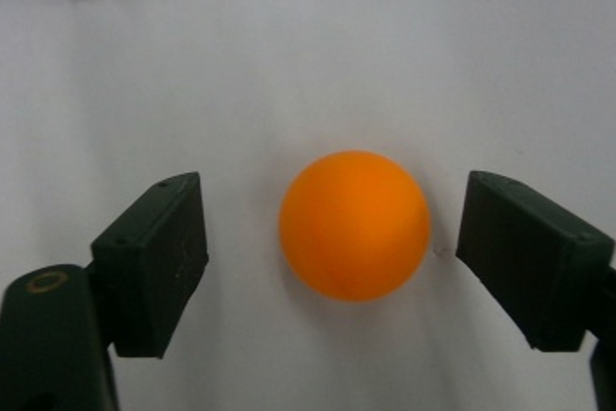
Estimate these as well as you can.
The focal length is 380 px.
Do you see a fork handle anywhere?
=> No.
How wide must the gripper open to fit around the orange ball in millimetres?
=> 39
